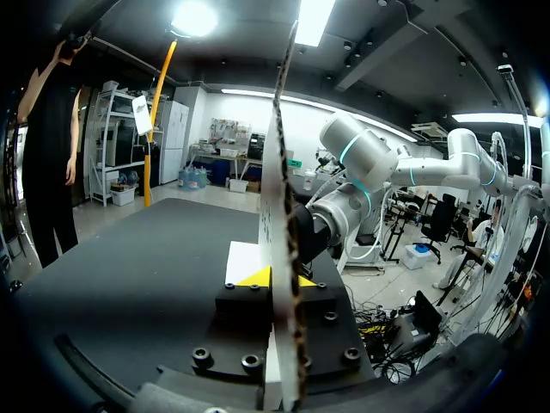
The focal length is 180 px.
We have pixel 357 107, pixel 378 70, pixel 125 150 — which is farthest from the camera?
pixel 357 107

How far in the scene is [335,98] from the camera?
13.122ft

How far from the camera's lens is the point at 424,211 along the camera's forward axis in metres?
4.20

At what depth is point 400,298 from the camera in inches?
50.90

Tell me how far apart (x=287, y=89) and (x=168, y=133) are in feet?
10.01

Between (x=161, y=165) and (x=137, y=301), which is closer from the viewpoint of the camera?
(x=137, y=301)

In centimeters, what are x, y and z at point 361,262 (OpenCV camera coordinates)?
(90.6, 65.0, 171.4)

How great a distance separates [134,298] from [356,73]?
4004mm

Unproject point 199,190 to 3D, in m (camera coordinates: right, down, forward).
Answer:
(-1.623, -0.242, 3.611)

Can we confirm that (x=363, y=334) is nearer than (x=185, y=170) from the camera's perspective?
Yes

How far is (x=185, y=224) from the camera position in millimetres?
529

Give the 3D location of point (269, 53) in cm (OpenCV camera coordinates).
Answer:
(-15.2, -320.6, 296.8)

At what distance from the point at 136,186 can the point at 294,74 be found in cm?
439.6

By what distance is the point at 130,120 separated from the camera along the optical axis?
218.9 cm

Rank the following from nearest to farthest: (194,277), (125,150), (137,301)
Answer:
(137,301) < (194,277) < (125,150)

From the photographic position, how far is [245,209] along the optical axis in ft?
9.98

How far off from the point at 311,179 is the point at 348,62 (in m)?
2.96

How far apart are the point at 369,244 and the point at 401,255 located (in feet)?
3.73

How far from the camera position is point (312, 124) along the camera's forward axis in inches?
177.72

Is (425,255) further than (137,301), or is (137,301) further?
(425,255)

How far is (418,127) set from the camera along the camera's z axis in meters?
3.35

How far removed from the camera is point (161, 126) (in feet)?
10.46

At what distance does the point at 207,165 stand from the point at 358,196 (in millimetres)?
4509
